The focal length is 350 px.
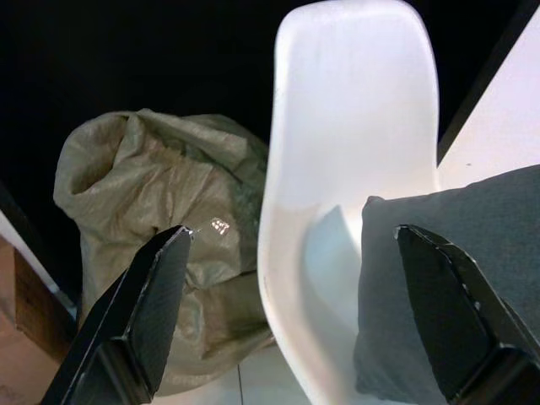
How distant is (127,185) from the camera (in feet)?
1.482

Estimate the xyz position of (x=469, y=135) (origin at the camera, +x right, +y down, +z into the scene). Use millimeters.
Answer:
(393, -128, 684)

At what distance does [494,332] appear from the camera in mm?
67

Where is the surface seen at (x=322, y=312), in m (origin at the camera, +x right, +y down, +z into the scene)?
(0.074, 0.167, 0.506)

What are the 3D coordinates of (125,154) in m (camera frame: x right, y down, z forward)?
(-0.201, -0.061, 0.467)

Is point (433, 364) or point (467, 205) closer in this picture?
point (433, 364)

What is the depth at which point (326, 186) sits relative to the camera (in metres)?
0.515

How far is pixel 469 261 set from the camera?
86mm

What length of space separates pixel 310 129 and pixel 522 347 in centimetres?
39.7

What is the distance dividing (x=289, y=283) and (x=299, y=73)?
11.47 inches

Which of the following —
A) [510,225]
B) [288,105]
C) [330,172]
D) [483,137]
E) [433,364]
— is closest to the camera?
[433,364]

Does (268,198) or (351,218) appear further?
(351,218)

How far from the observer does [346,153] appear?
0.509 m

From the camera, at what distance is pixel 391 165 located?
0.575 m

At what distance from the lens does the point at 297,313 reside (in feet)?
1.619

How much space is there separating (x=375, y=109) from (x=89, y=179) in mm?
405

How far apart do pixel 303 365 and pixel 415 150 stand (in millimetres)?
387

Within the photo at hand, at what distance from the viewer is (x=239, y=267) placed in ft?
1.740

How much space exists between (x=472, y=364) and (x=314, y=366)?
425 millimetres

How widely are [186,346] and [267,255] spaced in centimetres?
23.7

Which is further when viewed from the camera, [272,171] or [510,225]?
[272,171]

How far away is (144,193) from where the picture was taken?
1.570 ft

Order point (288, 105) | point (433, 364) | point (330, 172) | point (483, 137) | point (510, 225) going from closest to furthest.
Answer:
point (433, 364) → point (510, 225) → point (288, 105) → point (330, 172) → point (483, 137)
